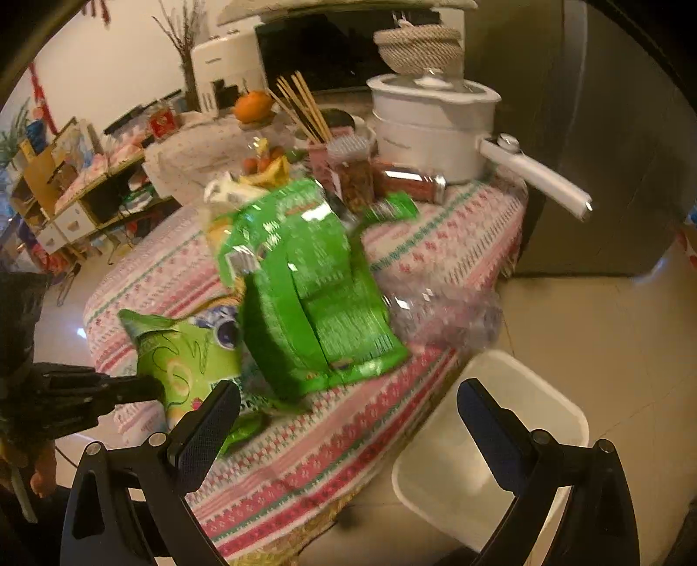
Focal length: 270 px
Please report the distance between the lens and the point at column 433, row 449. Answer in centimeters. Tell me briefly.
Somewhere near 28.7 cm.

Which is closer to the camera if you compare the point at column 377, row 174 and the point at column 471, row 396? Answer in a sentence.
The nearer one is the point at column 471, row 396.

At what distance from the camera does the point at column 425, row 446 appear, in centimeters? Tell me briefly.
27.8 cm or so.

